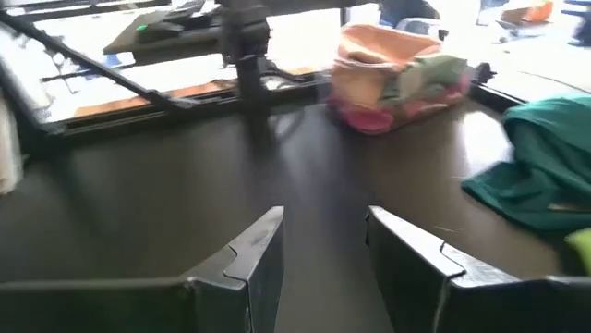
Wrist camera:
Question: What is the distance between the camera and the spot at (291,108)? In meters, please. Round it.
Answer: Maybe 0.54 meters.

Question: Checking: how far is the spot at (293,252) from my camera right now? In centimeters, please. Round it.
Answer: Around 28 centimeters.

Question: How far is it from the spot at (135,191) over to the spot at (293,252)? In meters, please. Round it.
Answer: approx 0.23 meters

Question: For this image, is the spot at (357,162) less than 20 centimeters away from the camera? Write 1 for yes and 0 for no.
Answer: 0

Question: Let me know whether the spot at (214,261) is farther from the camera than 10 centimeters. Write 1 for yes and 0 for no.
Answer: 0

